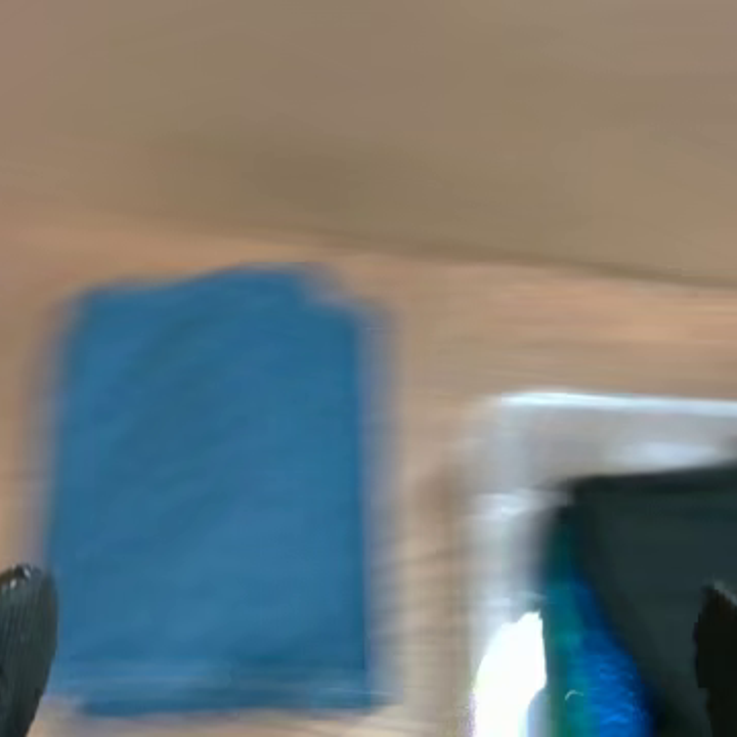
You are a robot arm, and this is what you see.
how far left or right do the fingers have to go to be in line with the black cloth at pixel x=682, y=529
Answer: right: 19.0 cm
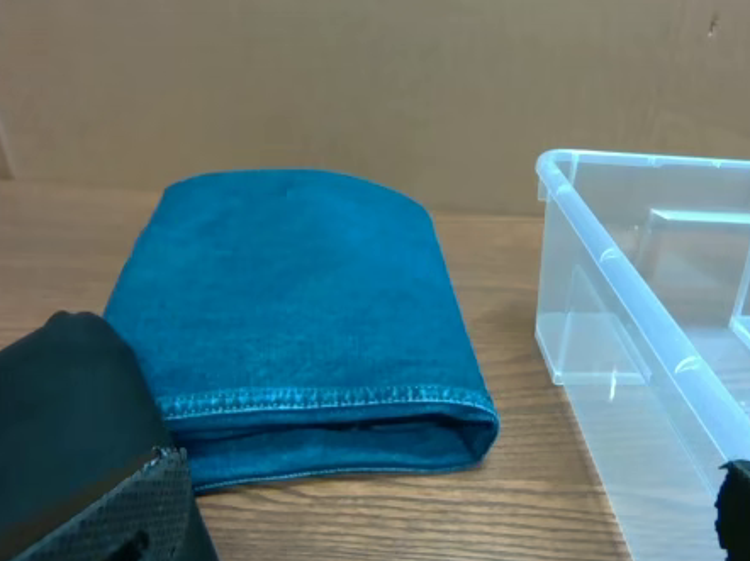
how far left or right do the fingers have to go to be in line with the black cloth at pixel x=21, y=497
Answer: left: 15.7 cm
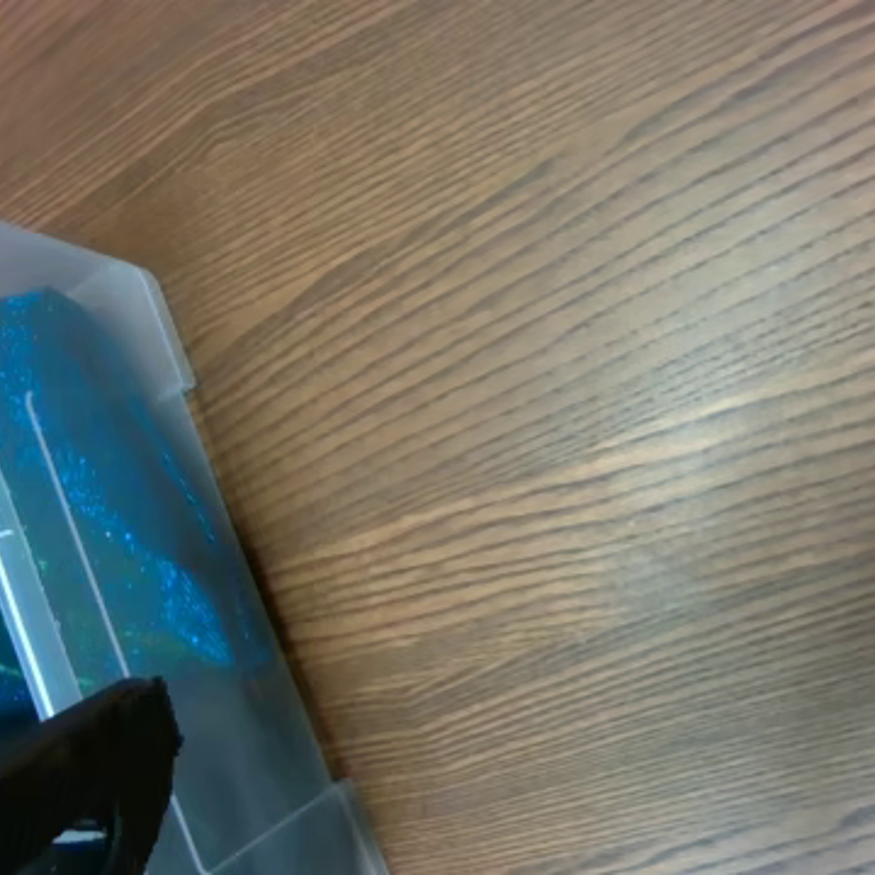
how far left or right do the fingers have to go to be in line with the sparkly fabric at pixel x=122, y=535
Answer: left: 16.8 cm
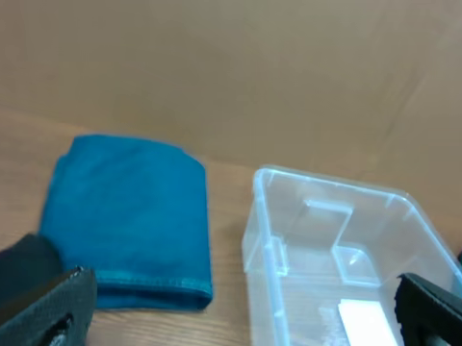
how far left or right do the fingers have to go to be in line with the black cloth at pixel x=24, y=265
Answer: left: 21.8 cm
